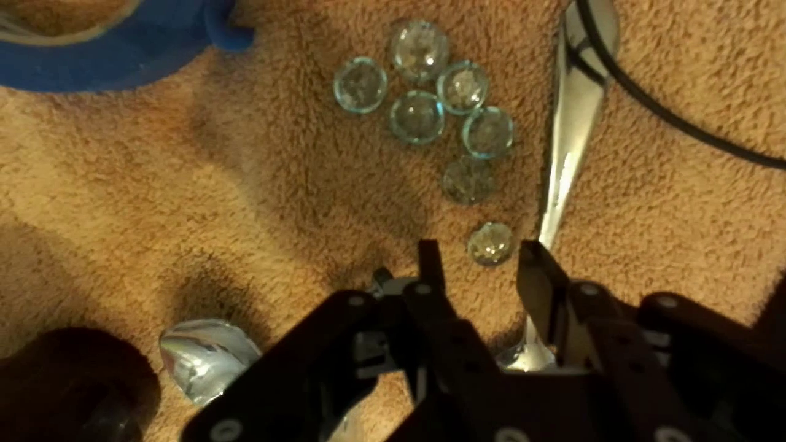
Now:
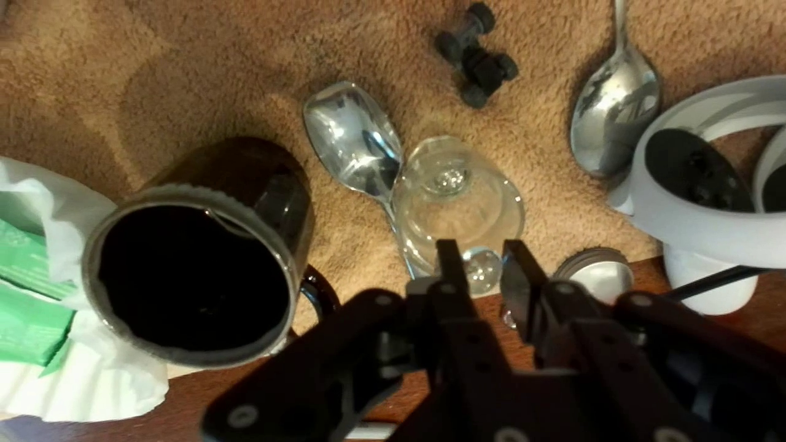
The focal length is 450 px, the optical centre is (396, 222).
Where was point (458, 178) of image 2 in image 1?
out of view
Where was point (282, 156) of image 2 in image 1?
[126, 372]
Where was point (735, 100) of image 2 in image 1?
hidden
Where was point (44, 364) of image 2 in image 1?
out of view
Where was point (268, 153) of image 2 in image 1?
[106, 370]
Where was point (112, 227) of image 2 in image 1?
out of view
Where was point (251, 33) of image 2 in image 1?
[128, 232]
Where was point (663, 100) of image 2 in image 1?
hidden
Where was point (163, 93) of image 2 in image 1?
[1, 266]
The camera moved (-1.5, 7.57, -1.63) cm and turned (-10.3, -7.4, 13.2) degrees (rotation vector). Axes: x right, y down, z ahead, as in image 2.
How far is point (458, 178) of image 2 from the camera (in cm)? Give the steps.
In image 1: out of view, so can't triangulate
Depth by eye ~ 17.3 cm
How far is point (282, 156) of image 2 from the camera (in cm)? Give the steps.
In image 1: (126, 372)
Lens distortion: small
Corrected for the turn = (126, 372) rotated by (10.3, 7.4, -13.2) degrees = (238, 325)
Parallax in y = 325 - 156 = 169 px
Pixels from centre = 325 - 222 = 103 px
Depth = (focal length * move down - pixels from centre * move ahead) / parallax = (450 * 7.57 - 103 * (-1.63)) / 169 = (3406.5 - (-167.89)) / 169 = 3574.39 / 169 = 21.2 cm
